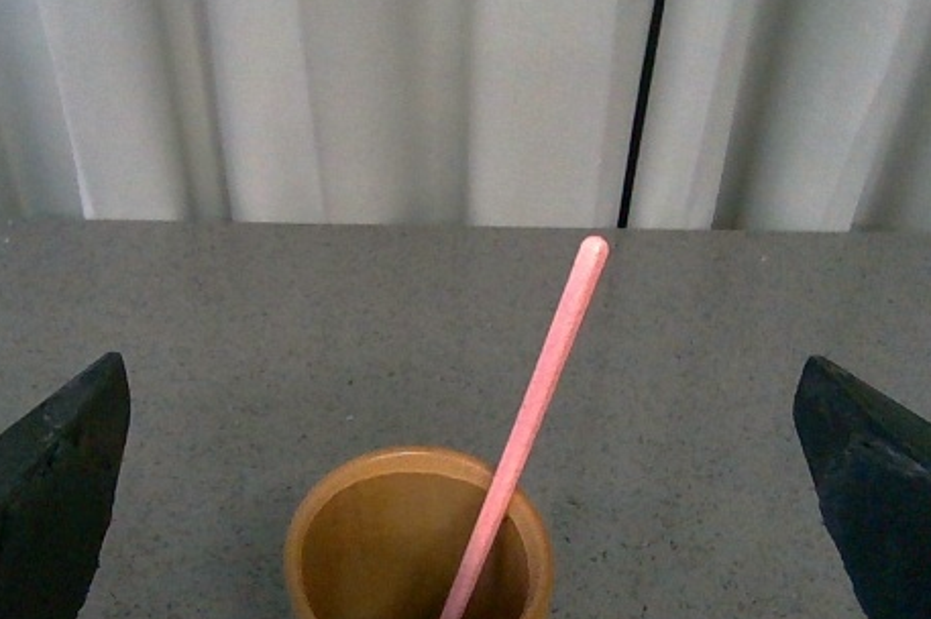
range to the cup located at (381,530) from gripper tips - 216 millimeters
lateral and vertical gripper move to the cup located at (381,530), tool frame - left 7 millimeters, down 182 millimeters
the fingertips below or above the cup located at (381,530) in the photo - above
